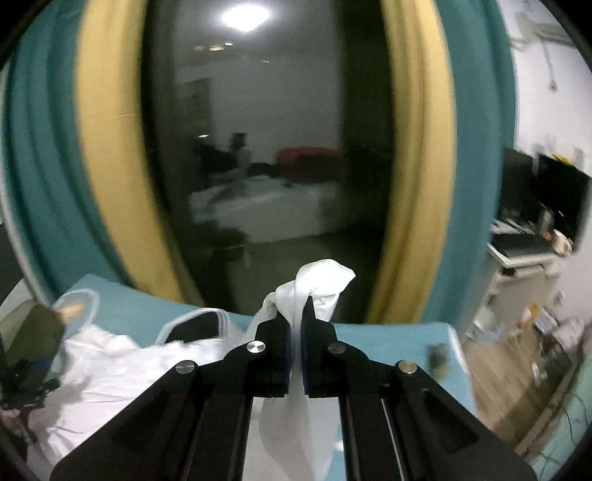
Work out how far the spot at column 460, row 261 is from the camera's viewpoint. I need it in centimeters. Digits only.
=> 64
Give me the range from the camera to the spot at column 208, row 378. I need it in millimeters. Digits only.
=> 64
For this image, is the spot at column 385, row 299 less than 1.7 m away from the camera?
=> Yes
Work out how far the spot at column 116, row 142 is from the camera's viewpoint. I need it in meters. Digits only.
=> 0.41
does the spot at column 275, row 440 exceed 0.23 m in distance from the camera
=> No
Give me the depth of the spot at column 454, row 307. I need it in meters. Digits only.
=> 0.71
